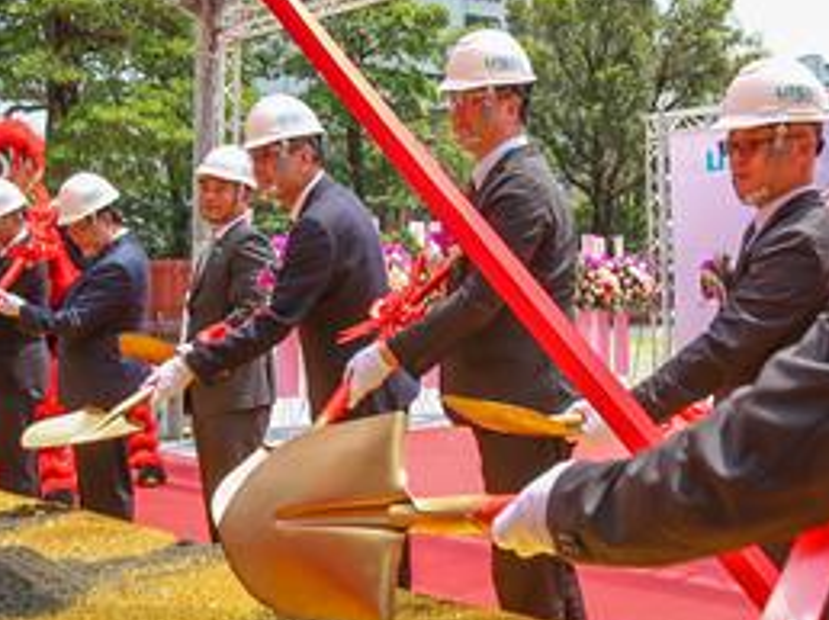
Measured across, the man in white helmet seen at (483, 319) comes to 58.9 cm.
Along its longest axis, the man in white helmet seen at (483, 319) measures 151.7 cm.
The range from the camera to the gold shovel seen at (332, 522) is 177.8 cm.
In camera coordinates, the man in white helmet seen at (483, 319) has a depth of 366.8 cm.
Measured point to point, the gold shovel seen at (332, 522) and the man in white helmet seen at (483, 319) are 190.0 cm apart.
